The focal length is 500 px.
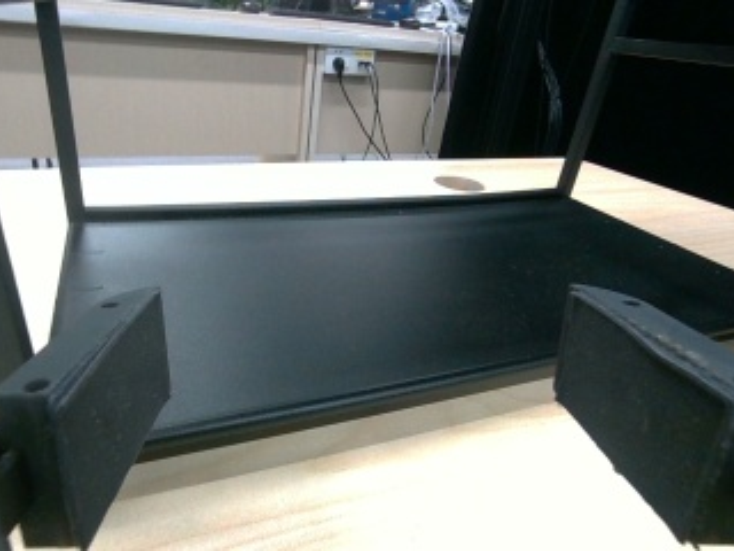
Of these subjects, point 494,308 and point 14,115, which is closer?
point 494,308

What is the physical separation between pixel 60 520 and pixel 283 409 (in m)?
0.10

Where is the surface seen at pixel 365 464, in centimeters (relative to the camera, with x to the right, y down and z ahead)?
(-0.1, 6.0, 15.9)

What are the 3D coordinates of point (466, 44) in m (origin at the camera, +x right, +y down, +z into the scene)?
(0.256, -0.599, 1.318)

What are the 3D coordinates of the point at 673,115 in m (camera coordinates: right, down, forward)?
(0.633, -0.332, 1.089)

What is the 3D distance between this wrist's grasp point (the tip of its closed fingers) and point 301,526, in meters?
0.07

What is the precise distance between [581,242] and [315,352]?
21.1 cm

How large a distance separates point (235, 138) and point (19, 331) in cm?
137.3

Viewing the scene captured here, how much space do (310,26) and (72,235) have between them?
51.52 inches

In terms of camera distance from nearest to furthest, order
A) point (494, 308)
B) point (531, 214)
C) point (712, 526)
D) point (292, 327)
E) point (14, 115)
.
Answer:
point (712, 526)
point (292, 327)
point (494, 308)
point (531, 214)
point (14, 115)

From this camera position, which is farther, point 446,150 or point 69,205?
point 446,150

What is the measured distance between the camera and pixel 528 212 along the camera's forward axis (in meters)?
0.36

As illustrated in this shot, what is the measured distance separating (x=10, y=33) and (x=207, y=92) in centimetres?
45.0

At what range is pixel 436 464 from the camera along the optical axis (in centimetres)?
16.4

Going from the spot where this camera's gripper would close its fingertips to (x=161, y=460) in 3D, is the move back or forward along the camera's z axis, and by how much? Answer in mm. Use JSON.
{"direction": "forward", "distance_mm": 31}

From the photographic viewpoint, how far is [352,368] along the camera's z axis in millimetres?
187

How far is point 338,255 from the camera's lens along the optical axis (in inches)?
10.34

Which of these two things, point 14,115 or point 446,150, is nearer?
point 14,115

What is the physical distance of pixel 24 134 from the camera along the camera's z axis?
3.742ft

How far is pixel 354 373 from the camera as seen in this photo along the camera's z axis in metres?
0.18

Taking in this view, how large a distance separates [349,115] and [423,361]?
1428mm

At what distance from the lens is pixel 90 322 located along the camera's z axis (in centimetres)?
7.5

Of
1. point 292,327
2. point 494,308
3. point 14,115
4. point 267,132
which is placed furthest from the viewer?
point 267,132

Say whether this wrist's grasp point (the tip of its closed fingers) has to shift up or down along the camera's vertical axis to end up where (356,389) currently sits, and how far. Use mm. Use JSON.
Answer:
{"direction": "down", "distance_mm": 33}

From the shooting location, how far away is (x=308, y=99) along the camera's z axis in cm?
142.5

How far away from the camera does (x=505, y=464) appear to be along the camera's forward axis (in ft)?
0.56

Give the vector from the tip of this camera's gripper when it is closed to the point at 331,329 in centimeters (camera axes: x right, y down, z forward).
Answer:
(-1.4, 1.5, 9.2)
